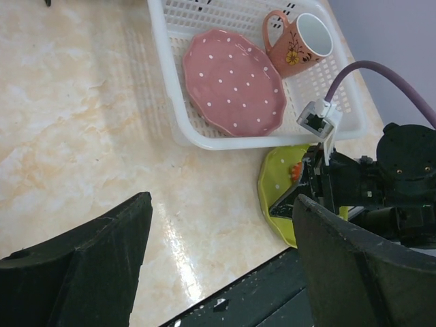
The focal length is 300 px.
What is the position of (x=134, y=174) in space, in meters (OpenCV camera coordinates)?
(-0.107, 0.014, 0.377)

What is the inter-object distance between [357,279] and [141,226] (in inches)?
3.59

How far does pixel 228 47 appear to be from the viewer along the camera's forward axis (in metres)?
0.504

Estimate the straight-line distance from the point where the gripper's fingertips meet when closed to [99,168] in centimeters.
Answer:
25.4

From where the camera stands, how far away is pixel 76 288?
75 mm

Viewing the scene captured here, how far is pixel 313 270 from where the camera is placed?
11.4 cm

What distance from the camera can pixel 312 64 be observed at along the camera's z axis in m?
0.495

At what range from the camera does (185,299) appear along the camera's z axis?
0.365 m

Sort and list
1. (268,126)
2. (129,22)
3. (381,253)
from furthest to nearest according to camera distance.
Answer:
(268,126) → (129,22) → (381,253)

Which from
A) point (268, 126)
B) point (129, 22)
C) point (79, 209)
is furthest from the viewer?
point (268, 126)

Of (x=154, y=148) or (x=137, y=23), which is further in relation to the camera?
(x=137, y=23)

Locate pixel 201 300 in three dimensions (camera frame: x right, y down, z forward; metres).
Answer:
(-0.021, 0.176, 0.375)

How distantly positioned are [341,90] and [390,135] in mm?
250

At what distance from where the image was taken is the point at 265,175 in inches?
18.62

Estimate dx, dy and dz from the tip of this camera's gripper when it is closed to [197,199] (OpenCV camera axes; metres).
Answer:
(-0.029, 0.032, 0.263)

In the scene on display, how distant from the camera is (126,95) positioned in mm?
401

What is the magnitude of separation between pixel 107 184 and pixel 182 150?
4.50 inches

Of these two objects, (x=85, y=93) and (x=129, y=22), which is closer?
(x=85, y=93)

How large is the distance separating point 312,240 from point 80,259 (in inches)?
3.26

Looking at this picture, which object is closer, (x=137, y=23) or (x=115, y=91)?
(x=115, y=91)

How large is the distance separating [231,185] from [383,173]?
0.707 ft

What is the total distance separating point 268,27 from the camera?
0.517m

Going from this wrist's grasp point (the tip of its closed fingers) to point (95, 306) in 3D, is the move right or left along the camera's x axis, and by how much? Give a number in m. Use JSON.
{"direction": "left", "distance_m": 0.037}

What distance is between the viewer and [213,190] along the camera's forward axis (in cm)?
42.9

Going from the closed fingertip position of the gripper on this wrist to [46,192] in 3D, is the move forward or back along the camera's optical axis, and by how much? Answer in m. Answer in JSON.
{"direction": "forward", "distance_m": 0.173}

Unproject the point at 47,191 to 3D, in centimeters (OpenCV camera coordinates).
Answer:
(-18.8, 3.1, 32.3)
